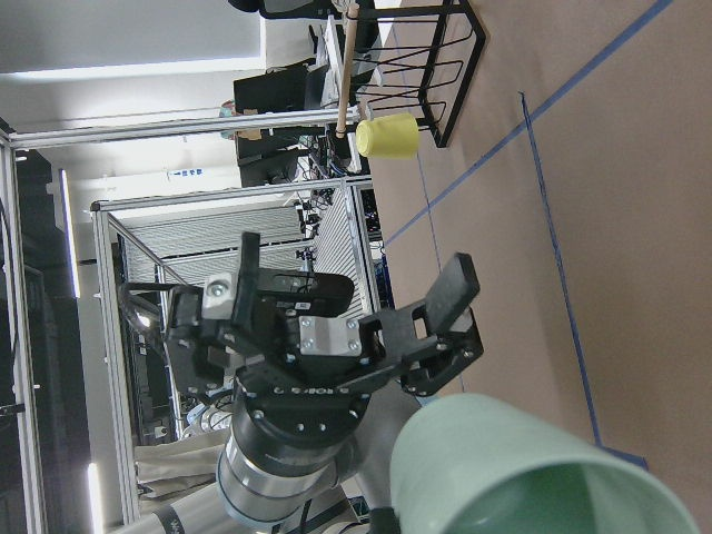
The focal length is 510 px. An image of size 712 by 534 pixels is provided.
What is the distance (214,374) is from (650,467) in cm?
46.6

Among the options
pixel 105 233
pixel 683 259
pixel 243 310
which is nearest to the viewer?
pixel 243 310

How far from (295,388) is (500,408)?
13.9cm

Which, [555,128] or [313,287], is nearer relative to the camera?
[313,287]

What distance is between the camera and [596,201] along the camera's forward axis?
0.535 metres

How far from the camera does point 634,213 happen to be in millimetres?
486

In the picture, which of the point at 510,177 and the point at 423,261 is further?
the point at 423,261

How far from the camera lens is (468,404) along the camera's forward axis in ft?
0.695

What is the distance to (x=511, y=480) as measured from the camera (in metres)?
0.230

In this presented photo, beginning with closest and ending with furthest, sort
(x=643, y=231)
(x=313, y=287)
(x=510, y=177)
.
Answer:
(x=313, y=287) → (x=643, y=231) → (x=510, y=177)

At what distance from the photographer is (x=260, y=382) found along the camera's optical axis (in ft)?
0.982

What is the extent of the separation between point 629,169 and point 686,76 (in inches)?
3.87

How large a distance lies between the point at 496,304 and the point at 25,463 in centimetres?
111.4

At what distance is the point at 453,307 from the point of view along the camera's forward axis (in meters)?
0.278

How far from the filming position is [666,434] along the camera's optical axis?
48.7cm

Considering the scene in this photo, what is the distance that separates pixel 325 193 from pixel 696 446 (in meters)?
2.026

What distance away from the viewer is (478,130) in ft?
2.519

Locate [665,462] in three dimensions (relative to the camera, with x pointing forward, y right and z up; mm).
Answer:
(493, 297, -190)

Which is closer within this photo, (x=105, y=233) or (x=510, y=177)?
(x=510, y=177)

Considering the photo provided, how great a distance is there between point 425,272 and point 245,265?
2.880 feet

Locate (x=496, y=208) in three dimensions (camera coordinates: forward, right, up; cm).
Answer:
(75.4, 20.4, 8.3)

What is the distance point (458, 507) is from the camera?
155 millimetres

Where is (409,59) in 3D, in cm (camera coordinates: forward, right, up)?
(101.1, 10.3, 40.5)
